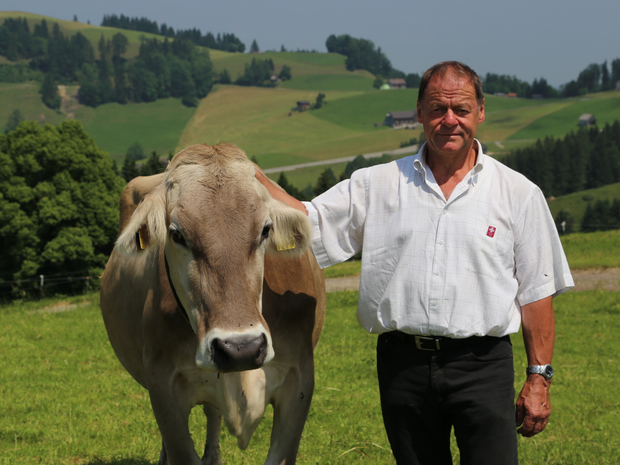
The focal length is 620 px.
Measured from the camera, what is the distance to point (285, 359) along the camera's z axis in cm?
369

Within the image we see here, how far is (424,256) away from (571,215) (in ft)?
260

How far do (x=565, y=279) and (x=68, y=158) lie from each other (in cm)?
3476

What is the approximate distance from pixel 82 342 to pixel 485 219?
28.5ft

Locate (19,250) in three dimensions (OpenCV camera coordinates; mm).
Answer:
(-15435, 976, 32666)

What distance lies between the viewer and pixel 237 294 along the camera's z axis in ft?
9.31

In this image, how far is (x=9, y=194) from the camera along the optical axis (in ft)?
107

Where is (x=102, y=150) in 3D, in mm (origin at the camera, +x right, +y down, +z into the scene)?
(-12256, -4839, 36380)

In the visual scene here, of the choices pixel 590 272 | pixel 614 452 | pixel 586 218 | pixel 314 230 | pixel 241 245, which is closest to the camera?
pixel 241 245

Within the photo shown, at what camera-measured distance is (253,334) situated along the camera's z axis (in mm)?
2724

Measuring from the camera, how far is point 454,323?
299cm

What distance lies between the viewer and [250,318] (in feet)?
9.20

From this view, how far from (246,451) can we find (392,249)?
3116 mm

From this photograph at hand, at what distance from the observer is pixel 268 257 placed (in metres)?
3.85

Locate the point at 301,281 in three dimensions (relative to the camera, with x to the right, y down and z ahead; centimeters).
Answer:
(-5, 32, 401)

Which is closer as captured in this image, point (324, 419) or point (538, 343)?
point (538, 343)

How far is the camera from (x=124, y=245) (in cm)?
322

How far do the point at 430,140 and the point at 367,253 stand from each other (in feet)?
2.20

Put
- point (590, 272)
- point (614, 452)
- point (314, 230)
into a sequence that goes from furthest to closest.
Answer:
point (590, 272) → point (614, 452) → point (314, 230)

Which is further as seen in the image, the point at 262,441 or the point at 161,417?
the point at 262,441

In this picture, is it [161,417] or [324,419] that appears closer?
[161,417]

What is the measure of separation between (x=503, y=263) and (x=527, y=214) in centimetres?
27

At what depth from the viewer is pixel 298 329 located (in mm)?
3742
